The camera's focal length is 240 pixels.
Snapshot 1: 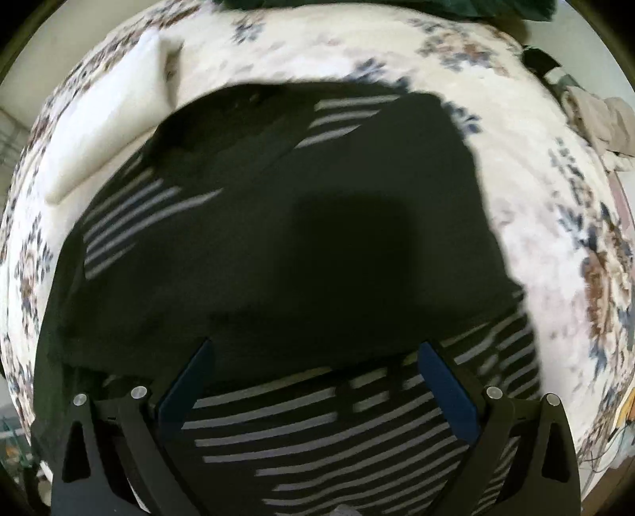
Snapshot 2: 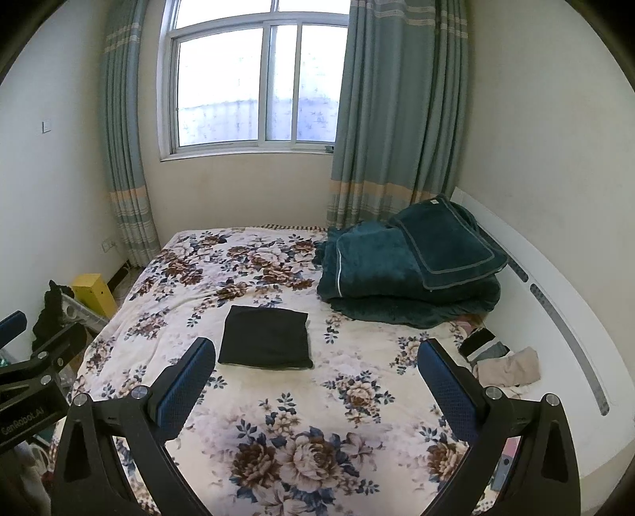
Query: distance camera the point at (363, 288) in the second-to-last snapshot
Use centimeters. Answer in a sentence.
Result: The distance between the lens and the point at (363, 288) in the second-to-last snapshot is 15.4 cm.
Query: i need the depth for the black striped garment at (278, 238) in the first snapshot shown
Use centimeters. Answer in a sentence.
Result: The black striped garment at (278, 238) in the first snapshot shown appears at a camera distance of 16.6 cm.
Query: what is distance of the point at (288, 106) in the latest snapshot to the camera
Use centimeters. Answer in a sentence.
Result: The point at (288, 106) in the latest snapshot appears at a camera distance of 152.1 cm.
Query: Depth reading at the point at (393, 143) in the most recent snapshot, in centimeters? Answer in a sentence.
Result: From where the picture was taken, the point at (393, 143) in the most recent snapshot is about 148.5 cm away.
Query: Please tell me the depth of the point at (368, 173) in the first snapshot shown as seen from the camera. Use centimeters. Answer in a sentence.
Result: The point at (368, 173) in the first snapshot shown lies at roughly 17.6 cm from the camera.
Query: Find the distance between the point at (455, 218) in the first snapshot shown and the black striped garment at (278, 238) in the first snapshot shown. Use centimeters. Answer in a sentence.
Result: The real-world distance between the point at (455, 218) in the first snapshot shown and the black striped garment at (278, 238) in the first snapshot shown is approximately 13.6 cm.
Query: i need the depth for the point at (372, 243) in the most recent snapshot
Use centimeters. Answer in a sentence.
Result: The estimated depth of the point at (372, 243) in the most recent snapshot from the camera is 120.0 cm.
